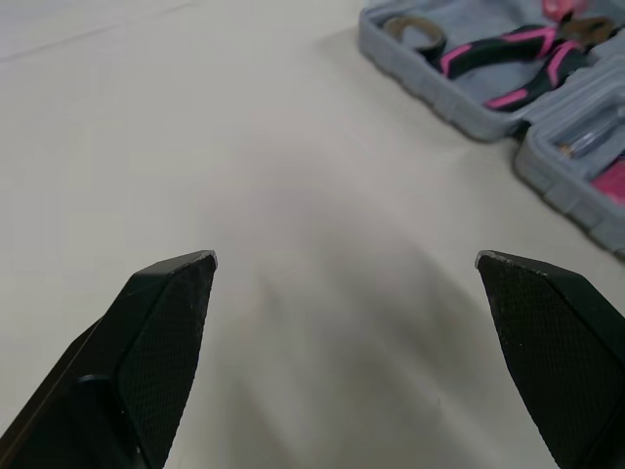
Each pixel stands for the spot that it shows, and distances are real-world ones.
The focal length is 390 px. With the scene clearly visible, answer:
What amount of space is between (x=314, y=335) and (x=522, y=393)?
0.247 feet

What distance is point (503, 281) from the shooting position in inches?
3.59

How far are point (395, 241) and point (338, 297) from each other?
0.123 ft

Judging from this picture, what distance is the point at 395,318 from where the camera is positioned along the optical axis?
0.483ft

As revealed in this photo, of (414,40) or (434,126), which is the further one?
(414,40)

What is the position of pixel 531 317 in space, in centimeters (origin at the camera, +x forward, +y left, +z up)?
(7.8, -4.4, -1.7)

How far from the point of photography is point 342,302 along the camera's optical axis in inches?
5.92

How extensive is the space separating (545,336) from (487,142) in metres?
0.16

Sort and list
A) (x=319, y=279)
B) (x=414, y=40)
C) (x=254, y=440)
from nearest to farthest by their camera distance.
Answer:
1. (x=254, y=440)
2. (x=319, y=279)
3. (x=414, y=40)

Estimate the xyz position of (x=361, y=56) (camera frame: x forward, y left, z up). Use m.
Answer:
(0.244, -0.028, 0.112)

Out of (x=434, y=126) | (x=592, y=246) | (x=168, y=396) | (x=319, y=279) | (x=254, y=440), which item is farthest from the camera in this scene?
(x=434, y=126)

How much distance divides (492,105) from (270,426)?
0.617 feet

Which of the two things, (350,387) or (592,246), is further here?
(592,246)

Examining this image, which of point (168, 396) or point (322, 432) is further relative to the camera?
point (322, 432)

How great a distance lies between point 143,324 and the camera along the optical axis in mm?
62

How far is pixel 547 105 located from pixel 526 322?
0.17 metres

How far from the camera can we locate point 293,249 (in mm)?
162

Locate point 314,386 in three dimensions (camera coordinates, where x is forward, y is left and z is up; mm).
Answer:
(131, 1, -52)

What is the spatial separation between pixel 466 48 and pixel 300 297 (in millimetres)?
181

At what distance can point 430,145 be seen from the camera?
205mm

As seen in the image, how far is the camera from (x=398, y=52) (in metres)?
0.22

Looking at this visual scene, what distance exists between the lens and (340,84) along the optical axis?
0.23 m

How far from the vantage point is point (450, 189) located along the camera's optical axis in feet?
0.62
